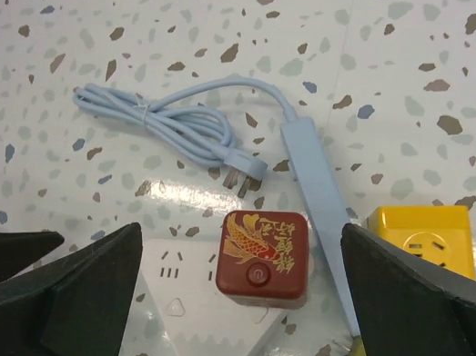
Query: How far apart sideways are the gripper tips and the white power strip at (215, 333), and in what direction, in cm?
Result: left 2.0 centimetres
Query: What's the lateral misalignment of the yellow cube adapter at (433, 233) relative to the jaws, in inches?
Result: right 5.0 inches
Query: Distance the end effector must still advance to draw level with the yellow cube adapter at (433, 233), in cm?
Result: around 4.7 centimetres
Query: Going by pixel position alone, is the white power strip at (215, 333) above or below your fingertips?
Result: below
